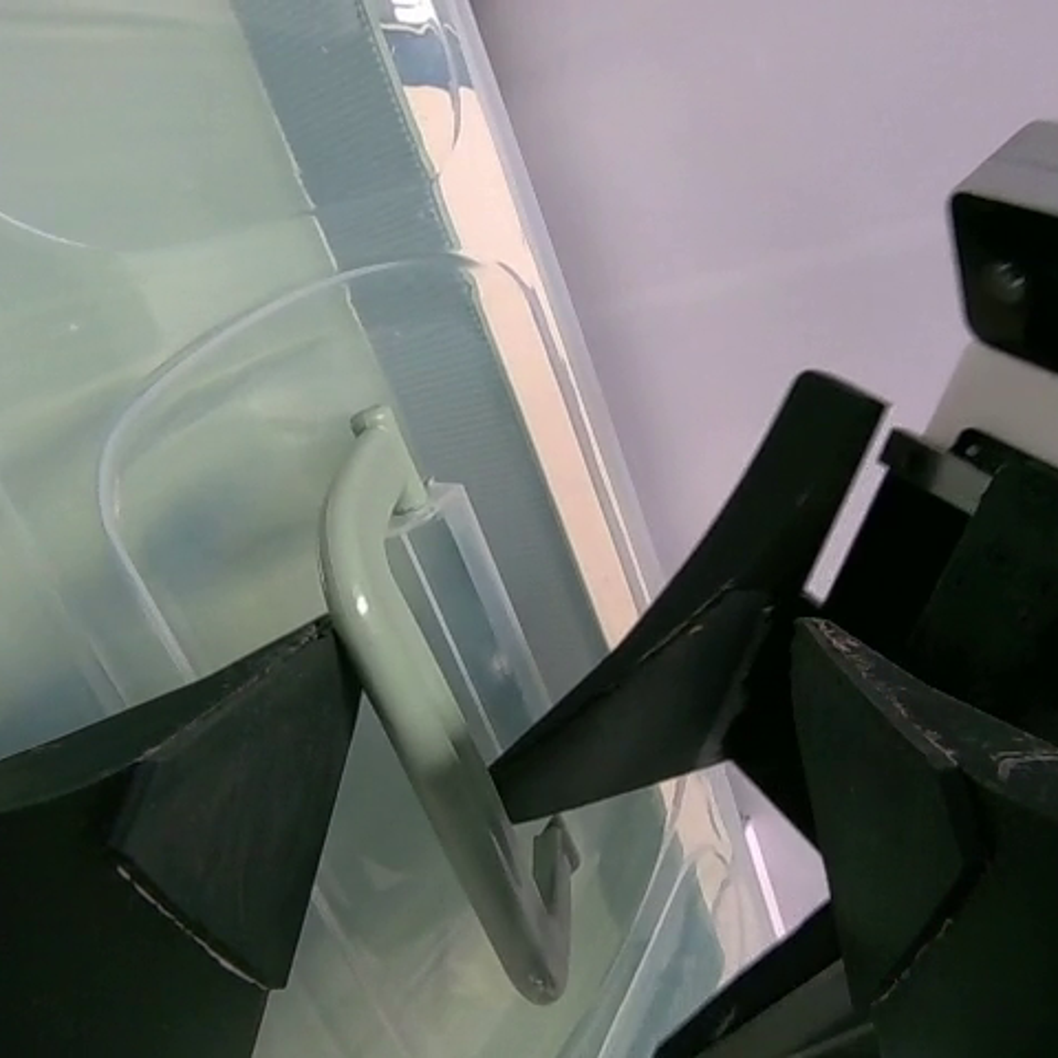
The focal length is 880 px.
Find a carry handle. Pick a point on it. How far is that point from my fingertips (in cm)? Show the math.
Where the fingertips would meet: pixel (589, 628), depth ≈ 14.9 cm
Carry handle: pixel (417, 730), depth ≈ 14.1 cm
Ahead = object depth − fingertip depth = 14.1 − 14.9 = -0.8 cm
Right of the fingertips ≈ -2.8 cm
Down from the fingertips ≈ 1.6 cm
Straight-line distance = √(ahead² + right² + down²) = √((-0.8)² + (-2.8)² + 1.6²) = 3.3 cm
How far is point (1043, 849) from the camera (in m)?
0.06
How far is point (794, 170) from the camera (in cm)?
58.5
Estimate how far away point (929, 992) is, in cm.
8.7
